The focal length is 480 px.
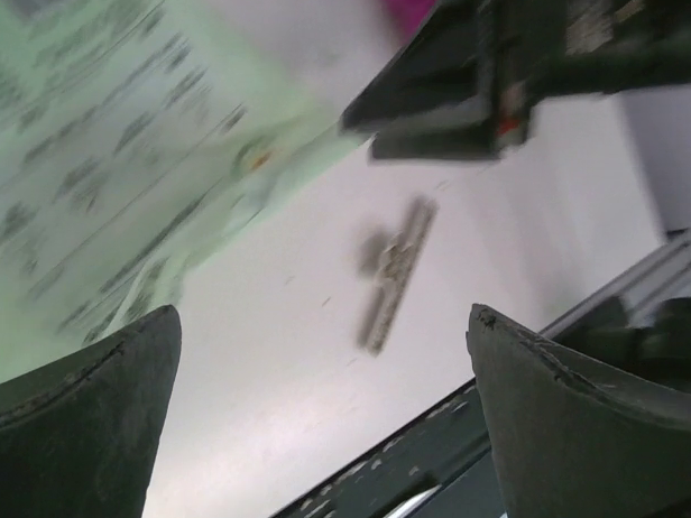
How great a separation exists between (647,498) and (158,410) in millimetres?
109

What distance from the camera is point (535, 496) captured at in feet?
0.337

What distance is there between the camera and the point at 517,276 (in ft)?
1.638

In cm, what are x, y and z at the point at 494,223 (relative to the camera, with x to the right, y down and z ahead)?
(14.9, -3.6, 49.2)

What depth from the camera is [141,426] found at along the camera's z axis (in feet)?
0.377

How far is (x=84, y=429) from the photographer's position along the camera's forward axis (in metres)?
0.088

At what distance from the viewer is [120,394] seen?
0.340 ft

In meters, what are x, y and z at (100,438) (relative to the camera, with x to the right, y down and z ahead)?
(-0.049, 0.036, 0.095)

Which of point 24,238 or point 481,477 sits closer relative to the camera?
point 24,238

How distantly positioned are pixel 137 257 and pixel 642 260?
60.3 cm

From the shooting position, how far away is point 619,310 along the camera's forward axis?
582mm

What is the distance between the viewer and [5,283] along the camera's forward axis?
27.1cm

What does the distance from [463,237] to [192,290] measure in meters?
0.263

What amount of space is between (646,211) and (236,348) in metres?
0.583

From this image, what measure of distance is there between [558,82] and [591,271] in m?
0.374

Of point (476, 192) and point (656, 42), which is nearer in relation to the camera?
point (656, 42)

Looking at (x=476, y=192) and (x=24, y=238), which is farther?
(x=476, y=192)

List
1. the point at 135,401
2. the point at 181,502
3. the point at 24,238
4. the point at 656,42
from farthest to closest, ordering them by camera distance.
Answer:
the point at 181,502 > the point at 24,238 > the point at 656,42 > the point at 135,401

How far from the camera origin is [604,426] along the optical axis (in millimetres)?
77

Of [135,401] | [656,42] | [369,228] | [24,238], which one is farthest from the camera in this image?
[369,228]

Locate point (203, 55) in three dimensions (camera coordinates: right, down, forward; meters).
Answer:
(-0.106, -0.151, 0.352)

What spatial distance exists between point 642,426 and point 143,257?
0.988 feet

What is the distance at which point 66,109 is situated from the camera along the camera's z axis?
292 mm
